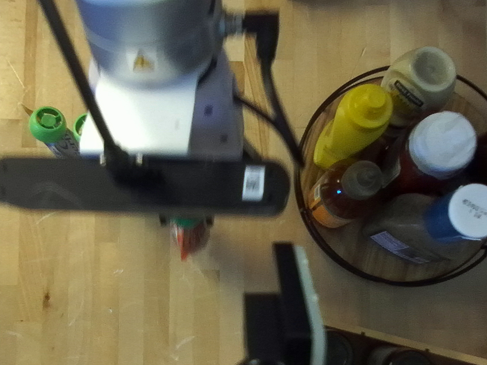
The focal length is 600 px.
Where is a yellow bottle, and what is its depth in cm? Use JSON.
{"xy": [363, 111], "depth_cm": 52.1}
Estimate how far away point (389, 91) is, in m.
0.57
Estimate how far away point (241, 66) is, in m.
0.70
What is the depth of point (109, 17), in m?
0.32
